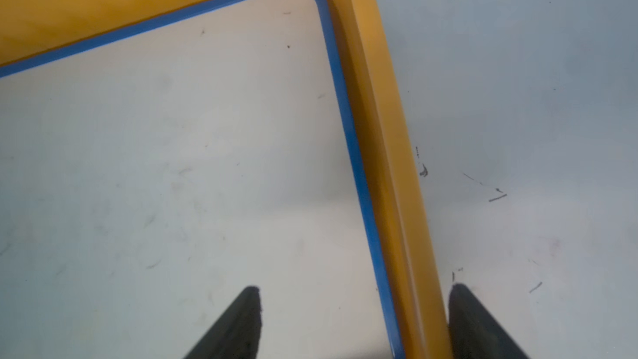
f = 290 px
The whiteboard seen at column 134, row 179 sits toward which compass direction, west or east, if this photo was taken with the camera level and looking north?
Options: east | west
west
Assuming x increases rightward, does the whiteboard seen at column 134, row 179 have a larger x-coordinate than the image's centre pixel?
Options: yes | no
no
